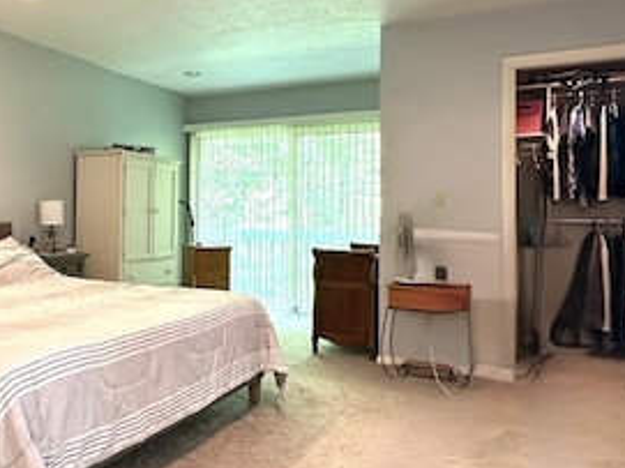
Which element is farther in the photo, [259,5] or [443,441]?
[259,5]

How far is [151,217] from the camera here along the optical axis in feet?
18.4

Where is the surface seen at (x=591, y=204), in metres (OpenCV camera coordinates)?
(2.09, -0.27, 5.33)

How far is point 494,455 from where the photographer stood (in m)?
3.07

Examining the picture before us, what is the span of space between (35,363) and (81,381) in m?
0.22

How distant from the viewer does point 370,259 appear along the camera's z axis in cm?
486

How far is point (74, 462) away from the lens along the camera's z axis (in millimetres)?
1948

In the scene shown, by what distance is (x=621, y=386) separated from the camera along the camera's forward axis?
4.47 m

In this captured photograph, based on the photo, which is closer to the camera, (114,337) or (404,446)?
(114,337)

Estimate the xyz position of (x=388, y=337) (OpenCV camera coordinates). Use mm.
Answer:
(492, 762, 4753)

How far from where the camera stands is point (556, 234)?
565 centimetres

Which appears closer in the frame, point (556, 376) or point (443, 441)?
point (443, 441)

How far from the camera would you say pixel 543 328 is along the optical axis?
5.63 metres

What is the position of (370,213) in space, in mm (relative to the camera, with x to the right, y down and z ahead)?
(525, -246, 6718)

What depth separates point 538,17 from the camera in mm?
4365

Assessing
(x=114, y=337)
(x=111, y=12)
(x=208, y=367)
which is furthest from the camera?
(x=111, y=12)

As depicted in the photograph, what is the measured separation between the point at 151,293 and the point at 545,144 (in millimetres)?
3449

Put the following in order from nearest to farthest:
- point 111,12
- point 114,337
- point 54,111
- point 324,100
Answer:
point 114,337
point 111,12
point 54,111
point 324,100

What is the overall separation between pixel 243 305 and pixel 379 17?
2.44 meters

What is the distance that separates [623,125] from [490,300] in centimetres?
168

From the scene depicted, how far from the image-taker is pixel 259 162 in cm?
707

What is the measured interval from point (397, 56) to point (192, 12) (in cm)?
159

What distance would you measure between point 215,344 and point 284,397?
0.91 m
